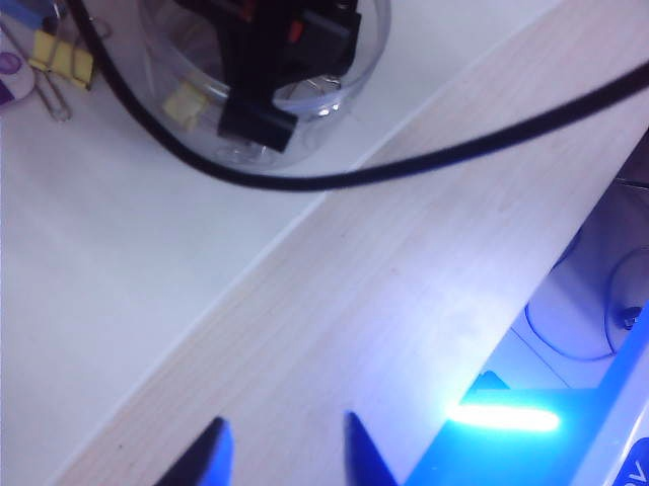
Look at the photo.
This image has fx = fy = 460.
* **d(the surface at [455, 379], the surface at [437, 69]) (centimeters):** 19.5
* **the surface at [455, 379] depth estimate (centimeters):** 30.3
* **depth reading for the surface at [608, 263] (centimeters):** 130.3
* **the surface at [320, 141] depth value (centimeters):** 24.1
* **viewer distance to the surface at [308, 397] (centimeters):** 27.3
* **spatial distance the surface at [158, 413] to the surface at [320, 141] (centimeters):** 17.0
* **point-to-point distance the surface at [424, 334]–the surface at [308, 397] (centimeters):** 8.6
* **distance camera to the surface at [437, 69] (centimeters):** 27.1
